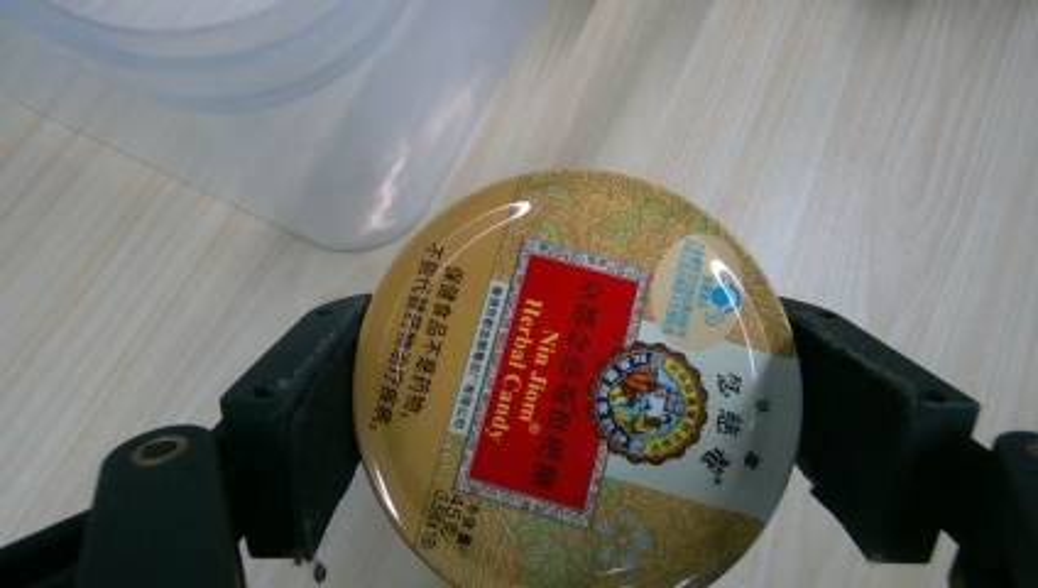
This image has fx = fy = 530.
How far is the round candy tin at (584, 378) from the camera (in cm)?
7.8
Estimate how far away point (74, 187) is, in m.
0.185
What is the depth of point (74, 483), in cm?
16.0
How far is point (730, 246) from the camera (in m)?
0.079
